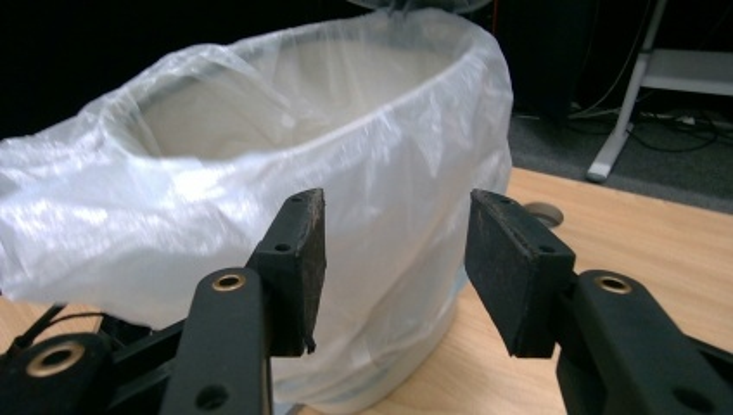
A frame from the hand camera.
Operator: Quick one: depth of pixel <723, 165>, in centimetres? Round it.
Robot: Pixel <723, 165> sits about 139 cm away.
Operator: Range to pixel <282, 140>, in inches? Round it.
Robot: Pixel <282, 140> sits about 12 in away.
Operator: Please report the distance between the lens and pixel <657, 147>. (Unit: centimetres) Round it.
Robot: It's roughly 153 cm from the lens.
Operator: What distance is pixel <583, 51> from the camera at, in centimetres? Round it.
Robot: The camera is 138 cm from pixel <583, 51>.
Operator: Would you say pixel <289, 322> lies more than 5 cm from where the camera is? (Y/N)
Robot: Y
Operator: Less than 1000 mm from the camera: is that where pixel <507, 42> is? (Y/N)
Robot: N
